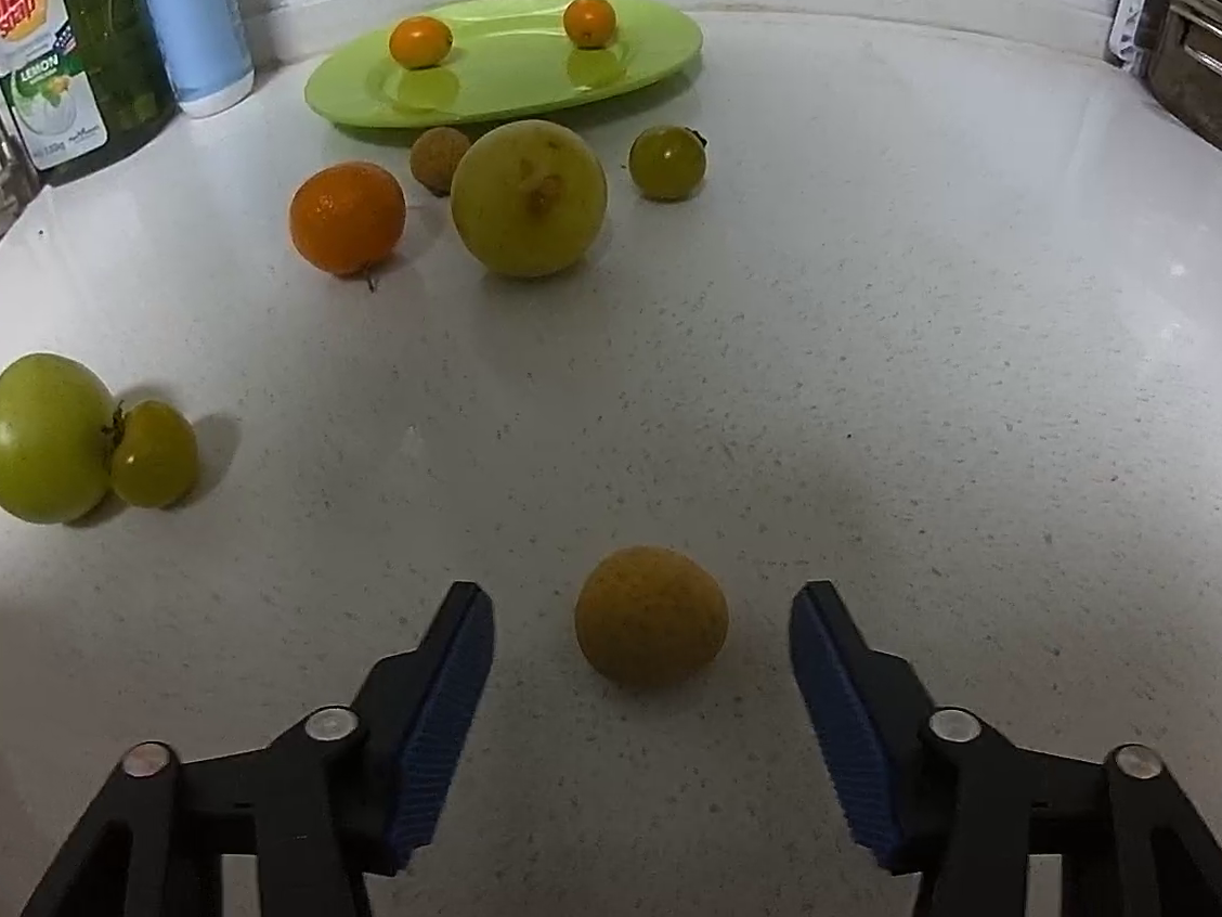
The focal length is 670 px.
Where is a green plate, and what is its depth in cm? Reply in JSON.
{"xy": [503, 88], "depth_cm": 31.3}
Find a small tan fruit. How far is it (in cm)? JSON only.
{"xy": [651, 616], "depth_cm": 11.6}
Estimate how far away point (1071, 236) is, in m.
0.239
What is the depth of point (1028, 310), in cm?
20.5
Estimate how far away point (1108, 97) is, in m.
0.379
